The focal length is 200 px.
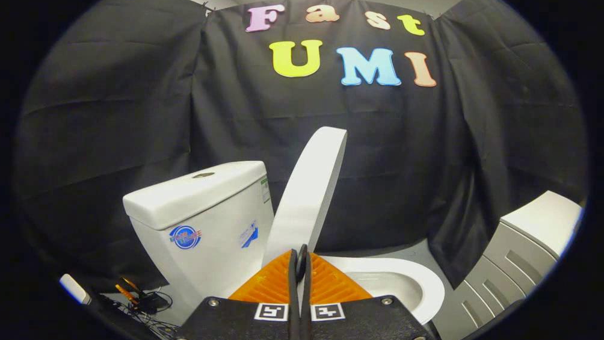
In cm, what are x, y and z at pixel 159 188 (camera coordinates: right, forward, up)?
(-25.6, 28.5, -3.7)

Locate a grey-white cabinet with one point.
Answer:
(521, 246)

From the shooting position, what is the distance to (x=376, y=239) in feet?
3.801

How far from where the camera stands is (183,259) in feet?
0.747

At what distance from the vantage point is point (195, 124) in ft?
3.511

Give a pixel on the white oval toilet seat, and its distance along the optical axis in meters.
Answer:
(415, 284), 0.342 meters

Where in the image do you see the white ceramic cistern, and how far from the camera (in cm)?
(202,215), 28.1 cm

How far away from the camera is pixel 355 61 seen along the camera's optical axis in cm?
98.3

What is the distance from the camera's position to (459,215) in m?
0.935

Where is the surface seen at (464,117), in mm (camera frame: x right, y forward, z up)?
(993, 857, 367)

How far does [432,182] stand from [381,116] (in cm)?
59.5

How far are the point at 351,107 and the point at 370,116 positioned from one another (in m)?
0.124

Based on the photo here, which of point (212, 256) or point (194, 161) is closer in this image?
point (212, 256)

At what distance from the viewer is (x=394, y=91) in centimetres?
99.4

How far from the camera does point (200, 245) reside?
0.267 metres

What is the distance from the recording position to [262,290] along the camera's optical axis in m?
0.086

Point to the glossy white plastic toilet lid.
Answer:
(311, 191)

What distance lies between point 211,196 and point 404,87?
120.6cm

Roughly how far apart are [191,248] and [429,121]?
130.7cm

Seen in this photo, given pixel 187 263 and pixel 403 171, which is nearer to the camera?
pixel 187 263

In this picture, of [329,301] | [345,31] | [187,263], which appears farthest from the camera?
[345,31]
